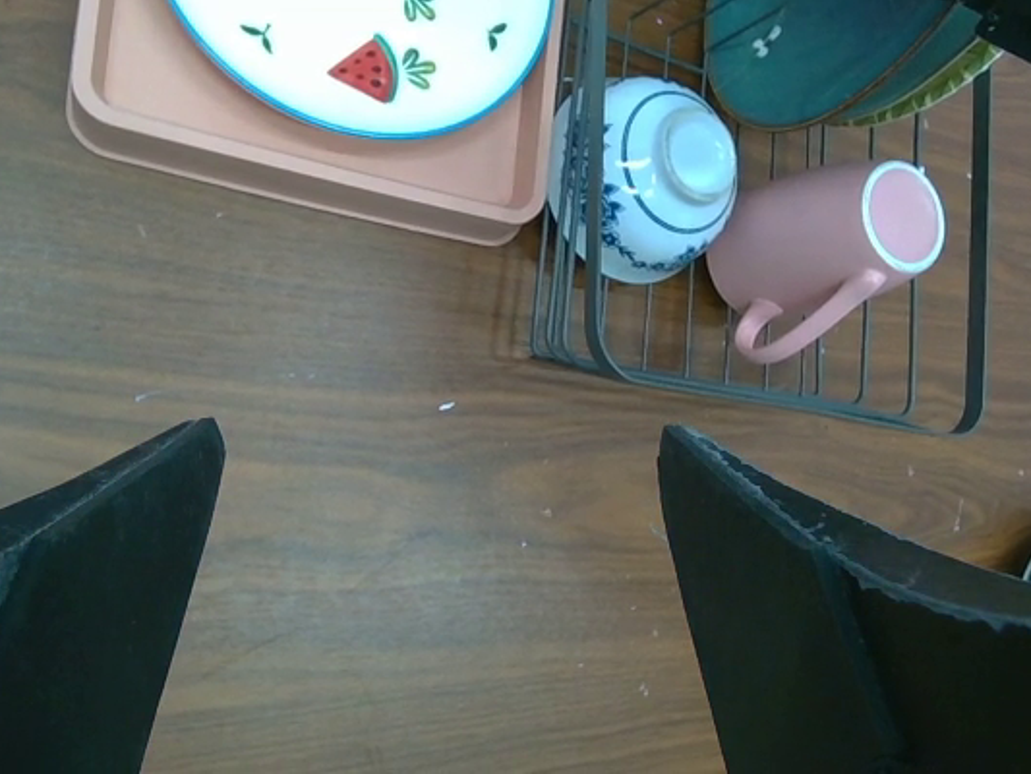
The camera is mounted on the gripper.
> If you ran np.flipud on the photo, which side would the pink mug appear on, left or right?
Right.
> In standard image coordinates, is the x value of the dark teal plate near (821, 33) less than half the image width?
No.
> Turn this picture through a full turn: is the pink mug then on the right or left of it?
Right.
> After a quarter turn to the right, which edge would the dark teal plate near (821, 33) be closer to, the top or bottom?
Bottom.
